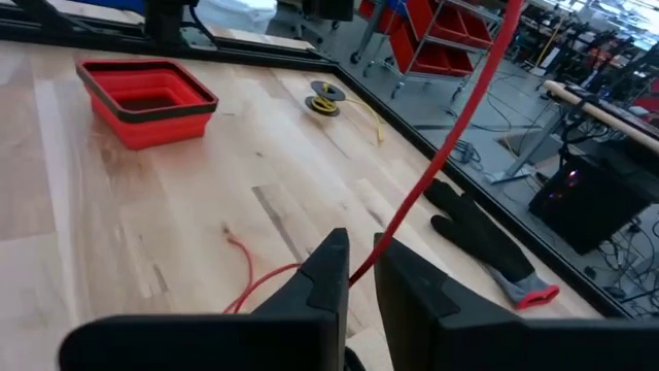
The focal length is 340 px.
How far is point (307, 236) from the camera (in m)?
0.359
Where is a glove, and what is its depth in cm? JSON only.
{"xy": [470, 230], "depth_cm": 44.8}
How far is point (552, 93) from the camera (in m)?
2.108
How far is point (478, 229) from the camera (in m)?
0.457
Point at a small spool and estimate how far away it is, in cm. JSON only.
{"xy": [327, 92], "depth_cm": 60.7}
